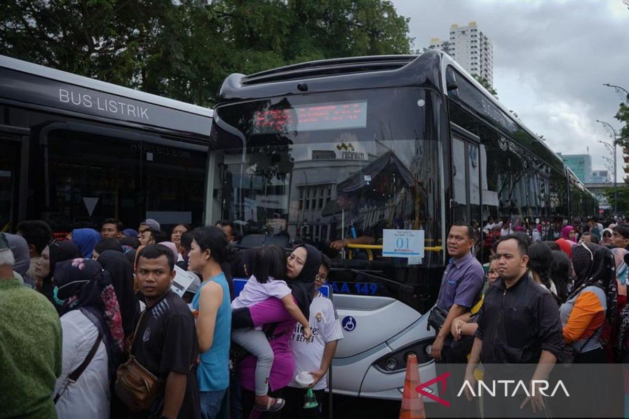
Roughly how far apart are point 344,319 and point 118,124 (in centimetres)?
524

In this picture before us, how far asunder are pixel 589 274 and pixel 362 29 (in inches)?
759

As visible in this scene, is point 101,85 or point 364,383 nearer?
point 364,383

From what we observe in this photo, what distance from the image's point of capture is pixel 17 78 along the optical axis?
7.55 m

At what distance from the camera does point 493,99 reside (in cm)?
845

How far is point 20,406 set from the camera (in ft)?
9.00

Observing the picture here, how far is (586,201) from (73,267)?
30.7 m

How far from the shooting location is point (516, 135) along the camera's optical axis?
9.59m

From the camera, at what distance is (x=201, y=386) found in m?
3.75

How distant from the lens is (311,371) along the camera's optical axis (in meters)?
4.57

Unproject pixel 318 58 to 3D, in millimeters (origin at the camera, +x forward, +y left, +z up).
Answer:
(19750, -149, 5063)

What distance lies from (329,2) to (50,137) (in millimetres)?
15708

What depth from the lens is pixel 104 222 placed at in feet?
25.8

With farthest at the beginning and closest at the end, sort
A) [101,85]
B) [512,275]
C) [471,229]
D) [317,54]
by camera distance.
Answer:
[317,54] → [101,85] → [471,229] → [512,275]

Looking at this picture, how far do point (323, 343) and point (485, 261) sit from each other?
328 centimetres

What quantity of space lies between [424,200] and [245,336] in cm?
218

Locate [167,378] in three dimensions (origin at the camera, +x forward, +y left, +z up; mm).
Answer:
(3217, 802, -922)

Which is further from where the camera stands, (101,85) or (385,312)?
(101,85)

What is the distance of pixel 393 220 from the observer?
5.42 m

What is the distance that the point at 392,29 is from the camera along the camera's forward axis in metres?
22.8

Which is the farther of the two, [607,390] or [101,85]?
[101,85]

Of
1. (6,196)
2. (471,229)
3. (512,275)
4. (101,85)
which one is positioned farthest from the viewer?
(101,85)

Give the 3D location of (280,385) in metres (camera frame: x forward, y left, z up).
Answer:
(4.28, 0.25, -1.28)
